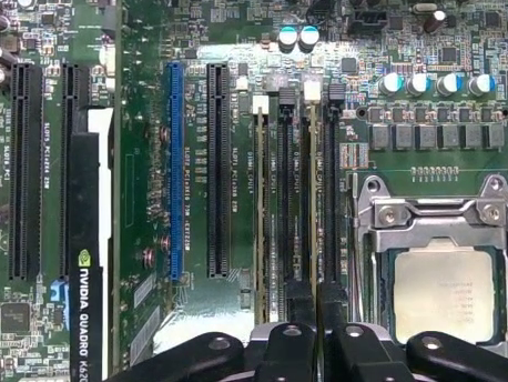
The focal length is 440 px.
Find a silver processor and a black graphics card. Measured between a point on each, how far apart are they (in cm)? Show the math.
Silver processor: at (444, 294), depth ≈ 18.6 cm
Black graphics card: at (90, 305), depth ≈ 12.0 cm
Gap in the image plane ≈ 12.3 cm
Depth gap = 18.6 − 12.0 = 6.6 cm
Distance = √(gap in the image plane² + depth gap²) = √(12.3² + 6.6²) = 14.0 cm
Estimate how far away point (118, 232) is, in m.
0.120
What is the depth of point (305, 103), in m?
0.184
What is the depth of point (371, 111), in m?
0.196
